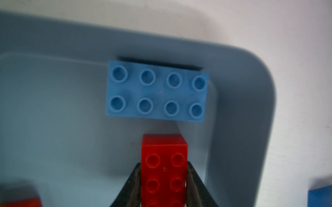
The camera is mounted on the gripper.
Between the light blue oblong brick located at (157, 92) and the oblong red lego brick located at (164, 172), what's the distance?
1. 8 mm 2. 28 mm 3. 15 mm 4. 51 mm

4

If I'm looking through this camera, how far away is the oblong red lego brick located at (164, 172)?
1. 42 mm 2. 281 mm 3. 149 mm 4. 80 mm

4

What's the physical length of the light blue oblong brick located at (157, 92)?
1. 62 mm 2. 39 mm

1

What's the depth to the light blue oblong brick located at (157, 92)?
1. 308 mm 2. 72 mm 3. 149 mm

2

